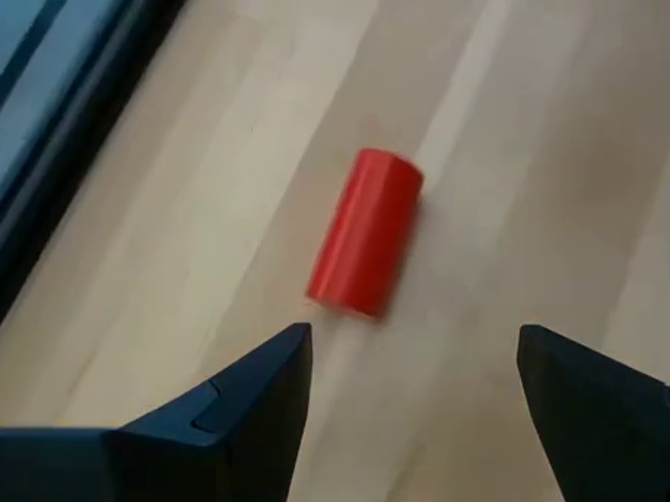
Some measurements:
- How wide should I open the fingers to get around the red cylinder block seen at (367, 232)?
- 30 mm
- How long is the red cylinder block seen at (367, 232), measured along its longest visible side?
- 60 mm
- Let me know the depth of the red cylinder block seen at (367, 232).
- 167 mm
